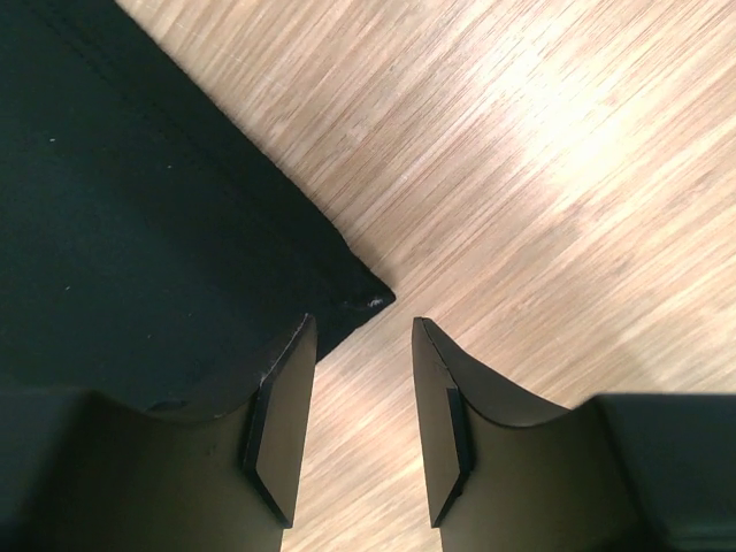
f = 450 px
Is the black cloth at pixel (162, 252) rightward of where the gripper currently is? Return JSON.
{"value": false}
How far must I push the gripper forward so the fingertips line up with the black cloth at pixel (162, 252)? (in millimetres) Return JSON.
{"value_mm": 36}
